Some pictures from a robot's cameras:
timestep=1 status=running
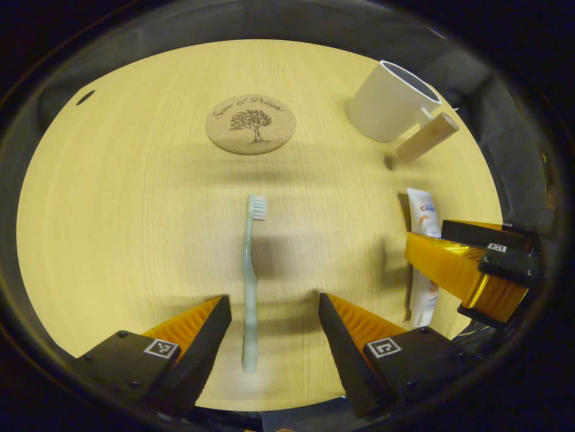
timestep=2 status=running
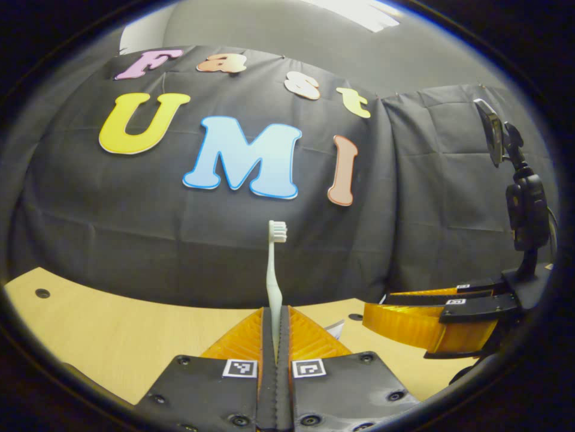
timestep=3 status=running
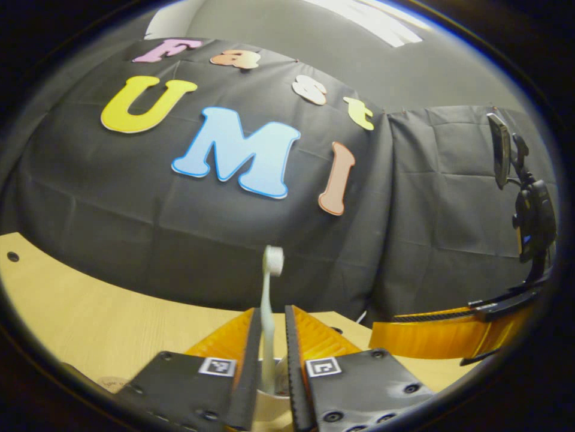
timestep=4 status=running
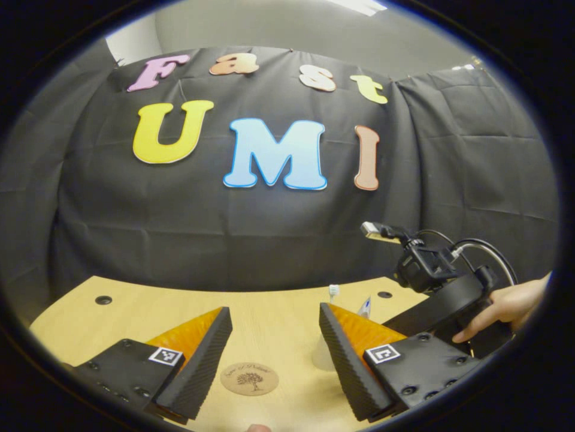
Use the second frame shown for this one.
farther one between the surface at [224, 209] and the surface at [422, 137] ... The surface at [422, 137].
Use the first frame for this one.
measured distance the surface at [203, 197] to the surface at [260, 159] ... 6.3 cm.
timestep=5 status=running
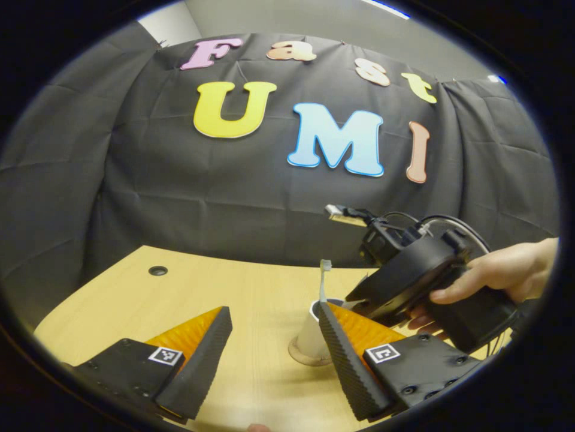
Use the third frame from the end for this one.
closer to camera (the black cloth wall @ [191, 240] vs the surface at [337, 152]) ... The black cloth wall @ [191, 240].
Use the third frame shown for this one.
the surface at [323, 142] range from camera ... 88.0 cm.
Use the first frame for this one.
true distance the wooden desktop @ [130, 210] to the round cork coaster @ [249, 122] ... 15.1 cm.
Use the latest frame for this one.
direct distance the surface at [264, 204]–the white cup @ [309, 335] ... 58.8 cm.
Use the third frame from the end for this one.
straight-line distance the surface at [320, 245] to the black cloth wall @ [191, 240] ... 53.7 cm.
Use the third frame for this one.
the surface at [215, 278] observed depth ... 60.4 cm.
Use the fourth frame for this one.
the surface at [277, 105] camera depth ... 77.1 cm.
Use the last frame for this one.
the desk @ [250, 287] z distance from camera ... 54.5 cm.
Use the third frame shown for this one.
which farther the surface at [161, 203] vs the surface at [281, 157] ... The surface at [281, 157].
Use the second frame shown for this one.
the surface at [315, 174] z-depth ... 83.0 cm.
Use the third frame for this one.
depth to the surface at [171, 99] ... 51.3 cm.
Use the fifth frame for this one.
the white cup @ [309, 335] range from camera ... 27.4 cm.
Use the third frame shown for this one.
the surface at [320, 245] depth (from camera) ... 83.7 cm.
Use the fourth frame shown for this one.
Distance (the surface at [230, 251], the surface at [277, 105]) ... 77.8 cm.
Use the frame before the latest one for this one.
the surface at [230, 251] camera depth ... 72.2 cm.
